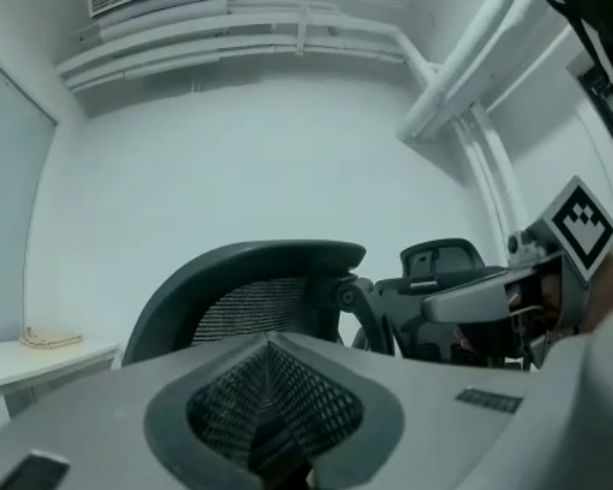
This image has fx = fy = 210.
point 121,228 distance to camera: 41.3 in.
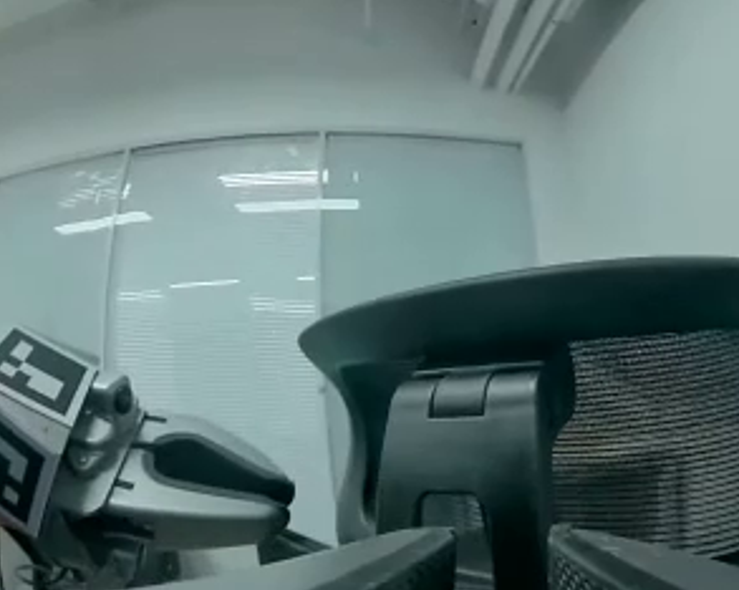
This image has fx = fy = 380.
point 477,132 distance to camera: 77.5 in.
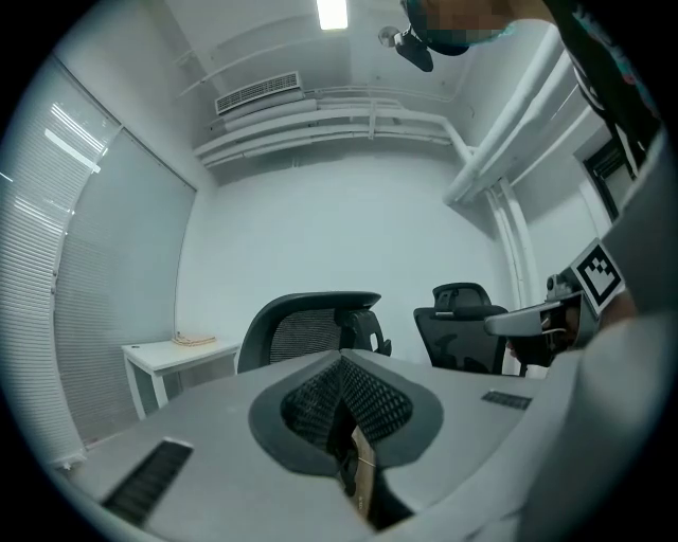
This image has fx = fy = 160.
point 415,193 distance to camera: 58.2 in.
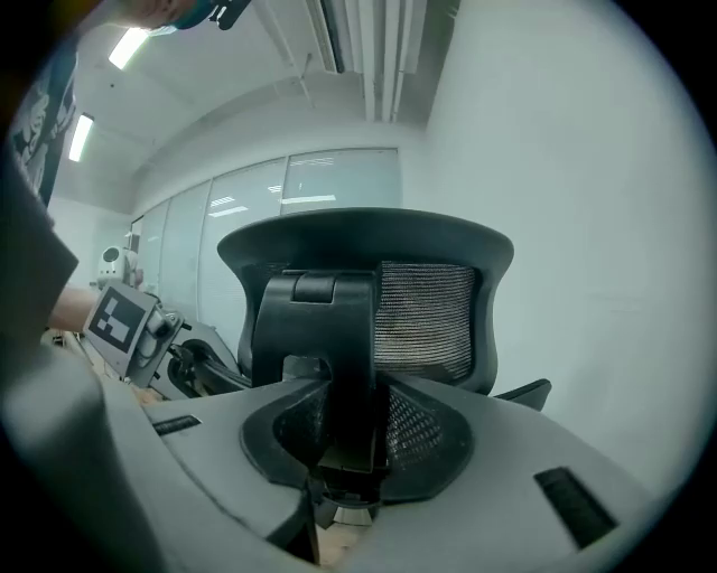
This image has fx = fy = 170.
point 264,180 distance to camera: 55.4 in.
